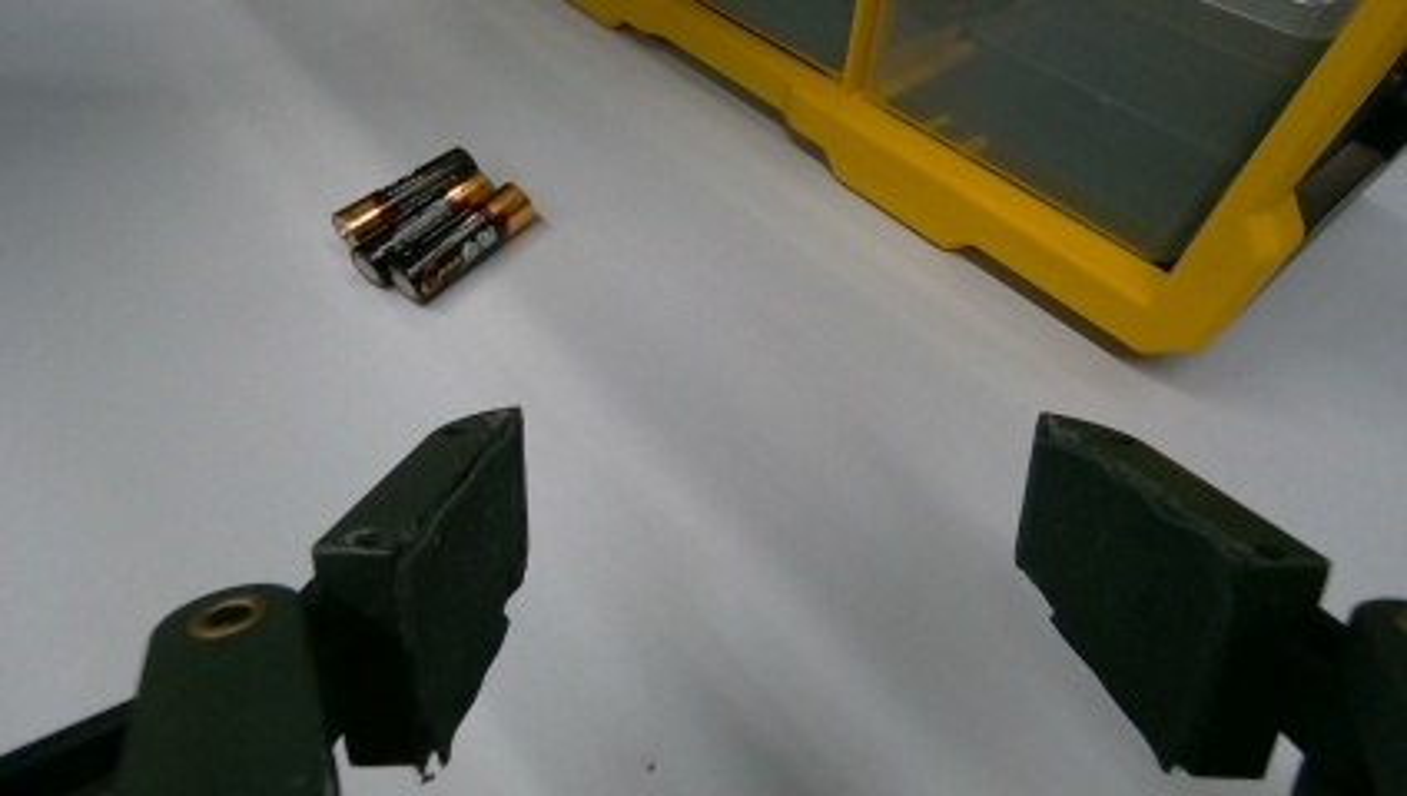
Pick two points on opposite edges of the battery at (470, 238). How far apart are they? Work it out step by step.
Real size ≈ 5.1 cm
Endpoints: (400, 291), (527, 196)
Size in pixels = √((527 - 400)² + (291 - 196)²) = 159 px
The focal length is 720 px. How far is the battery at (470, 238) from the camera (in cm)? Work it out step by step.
Distance from the camera = focal length · real size / size in pixels = 720 · 5.1 / 159 = 23.1 cm
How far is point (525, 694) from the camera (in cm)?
15.1
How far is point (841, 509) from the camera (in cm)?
17.8
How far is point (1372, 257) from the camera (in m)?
0.24
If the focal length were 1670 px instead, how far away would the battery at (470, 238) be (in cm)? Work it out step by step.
Distance from the camera = focal length · real size / size in pixels = 1670 · 5.1 / 159 = 53.6 cm
